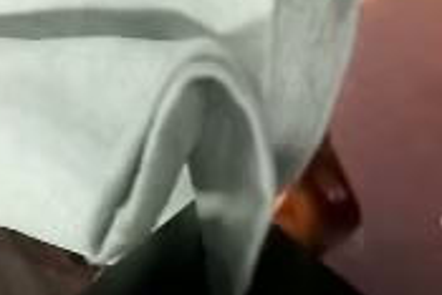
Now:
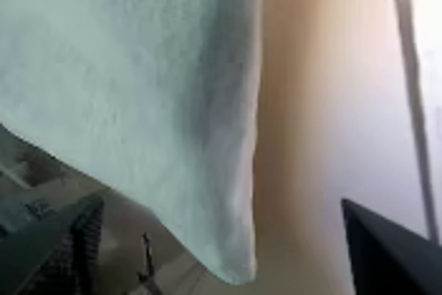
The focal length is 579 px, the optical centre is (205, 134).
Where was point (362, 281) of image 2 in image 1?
on the gripper
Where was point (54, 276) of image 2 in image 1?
on the gripper
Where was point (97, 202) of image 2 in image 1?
on the gripper
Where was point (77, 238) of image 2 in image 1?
on the gripper
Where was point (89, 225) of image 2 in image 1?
on the gripper
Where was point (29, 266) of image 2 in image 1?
on the gripper
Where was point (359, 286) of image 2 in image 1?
on the gripper
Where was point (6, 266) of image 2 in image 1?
on the gripper
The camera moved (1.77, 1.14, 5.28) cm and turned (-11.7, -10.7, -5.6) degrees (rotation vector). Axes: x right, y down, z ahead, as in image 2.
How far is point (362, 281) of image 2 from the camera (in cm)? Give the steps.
Match in image 1: it moves with the camera, so can't triangulate
Depth ≈ 17.8 cm
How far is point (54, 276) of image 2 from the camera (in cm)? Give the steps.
Match in image 1: it moves with the camera, so can't triangulate
Depth ≈ 14.8 cm
